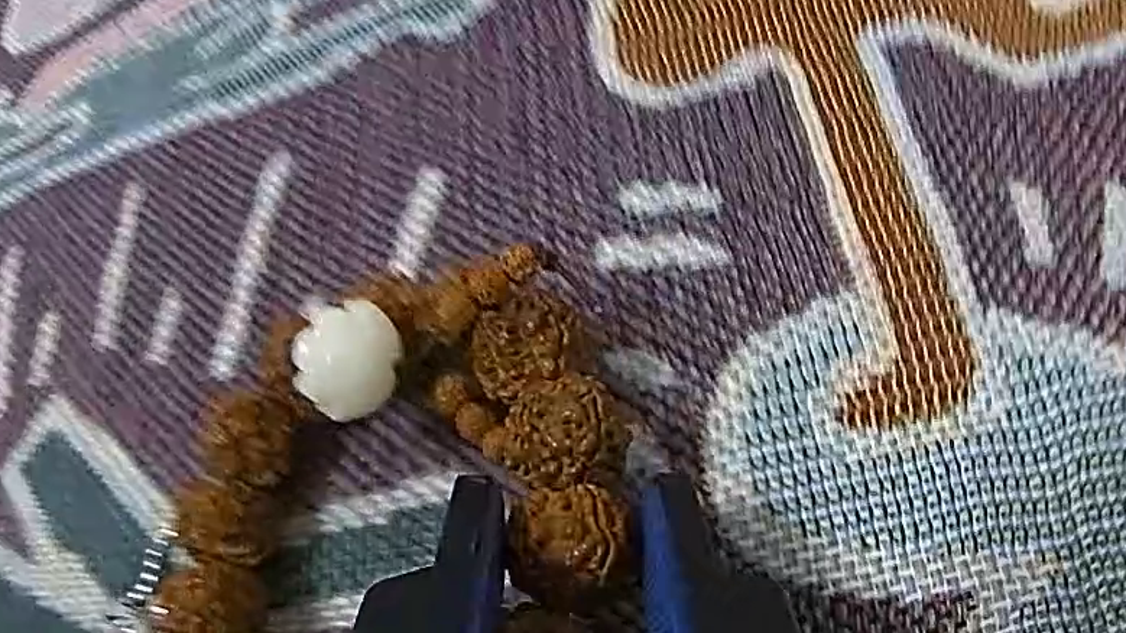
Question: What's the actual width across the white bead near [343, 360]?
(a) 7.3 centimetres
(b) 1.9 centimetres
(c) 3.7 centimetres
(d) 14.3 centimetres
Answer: (b)

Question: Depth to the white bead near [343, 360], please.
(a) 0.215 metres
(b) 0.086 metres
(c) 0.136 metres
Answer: (c)

